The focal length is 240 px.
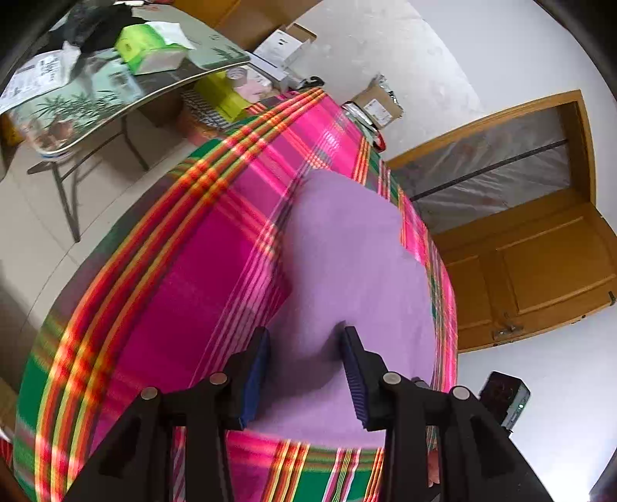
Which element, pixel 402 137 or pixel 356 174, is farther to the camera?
pixel 402 137

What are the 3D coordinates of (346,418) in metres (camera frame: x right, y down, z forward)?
(0.023, 0.083, 0.113)

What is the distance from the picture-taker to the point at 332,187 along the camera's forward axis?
6.93 inches

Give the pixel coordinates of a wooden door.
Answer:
(540, 270)

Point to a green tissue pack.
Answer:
(150,46)

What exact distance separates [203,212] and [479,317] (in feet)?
4.582

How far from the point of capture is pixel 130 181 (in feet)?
2.141

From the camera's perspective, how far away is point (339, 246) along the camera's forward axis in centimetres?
15.5

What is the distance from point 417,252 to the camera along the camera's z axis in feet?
1.479

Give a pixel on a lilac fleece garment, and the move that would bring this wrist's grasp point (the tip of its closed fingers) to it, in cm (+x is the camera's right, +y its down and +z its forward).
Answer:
(347, 251), offset (2.8, -4.7, 2.6)

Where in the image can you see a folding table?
(116,100)

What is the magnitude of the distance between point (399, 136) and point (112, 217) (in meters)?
1.378

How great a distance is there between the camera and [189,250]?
125 mm

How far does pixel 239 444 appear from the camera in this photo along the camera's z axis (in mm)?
109

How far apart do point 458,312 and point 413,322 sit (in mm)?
1244

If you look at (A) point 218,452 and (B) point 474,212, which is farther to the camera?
(B) point 474,212

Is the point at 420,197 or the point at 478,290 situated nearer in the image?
the point at 478,290

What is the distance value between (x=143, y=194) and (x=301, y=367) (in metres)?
0.134

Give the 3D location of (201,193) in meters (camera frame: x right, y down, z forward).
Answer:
(-0.070, -0.051, 0.139)

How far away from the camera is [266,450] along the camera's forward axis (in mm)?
119

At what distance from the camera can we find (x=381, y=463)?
0.195 m
